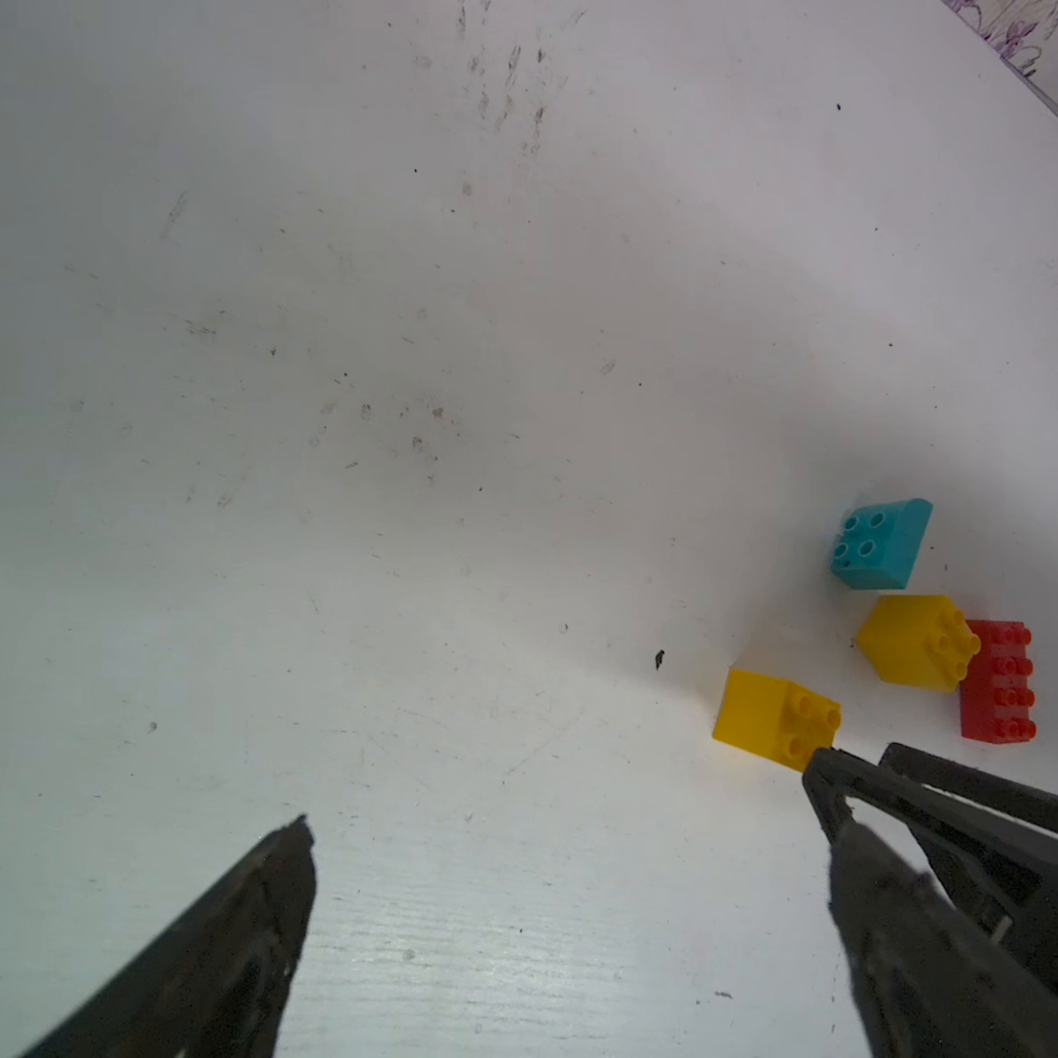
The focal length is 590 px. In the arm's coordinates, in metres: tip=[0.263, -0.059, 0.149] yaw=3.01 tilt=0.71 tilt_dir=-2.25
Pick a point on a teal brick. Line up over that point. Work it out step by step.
Teal brick: pixel (879, 544)
Going straight down, the gripper lands at: (421, 708)
Offset right in the picture ≈ 0.222 m
Offset up in the picture ≈ 0.064 m
Picture right, in the arm's axes = (cos(yaw), sin(yaw)) = (cos(3.01), sin(3.01)) = (-0.991, 0.131)
Picture up, in the arm's axes = (-sin(yaw), cos(yaw)) = (-0.131, -0.991)
Move = offset right · picture right + offset up · picture up = 0.222 · (-0.991, 0.131) + 0.064 · (-0.131, -0.991) = (-0.228, -0.034) m
Target = tip + move = (0.263, -0.059) + (-0.228, -0.034) = (0.035, -0.093) m
Length of the move = √((-0.228)² + (-0.034)²) = 0.231 m
Lined up to begin with (within 0.02 m)? 0.231 ≥ 0.02, so no
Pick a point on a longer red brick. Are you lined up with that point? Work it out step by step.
Longer red brick: pixel (998, 681)
Going straight down, the gripper lands at: (421, 708)
Offset right in the picture ≈ 0.319 m
Offset up in the picture ≈ -0.006 m (as if seen from straight overhead; perspective puts the point's pixel above the landing spot)
Picture right, in the arm's axes = (cos(yaw), sin(yaw)) = (cos(3.01), sin(3.01)) = (-0.991, 0.131)
Picture up, in the arm's axes = (-sin(yaw), cos(yaw)) = (-0.131, -0.991)
Move = offset right · picture right + offset up · picture up = 0.319 · (-0.991, 0.131) + (-0.006) · (-0.131, -0.991) = (-0.315, 0.048) m
Target = tip + move = (0.263, -0.059) + (-0.315, 0.048) = (-0.052, -0.011) m
Length of the move = √((-0.315)² + 0.048²) = 0.319 m
Lined up (within 0.02 m)? 0.319 ≥ 0.02, so no
